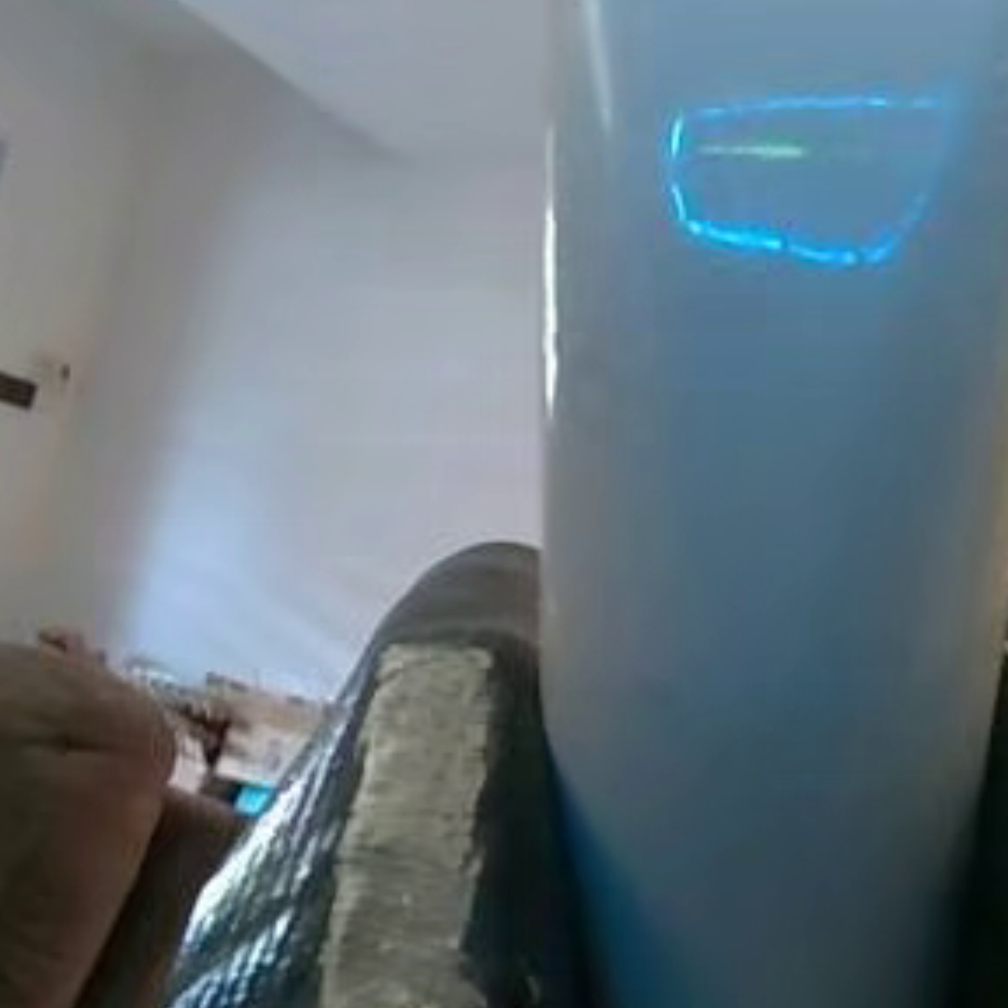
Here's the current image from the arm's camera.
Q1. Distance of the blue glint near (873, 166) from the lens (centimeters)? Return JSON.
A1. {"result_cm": 6.1}

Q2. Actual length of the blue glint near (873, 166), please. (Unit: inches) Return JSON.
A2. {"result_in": 0.5}

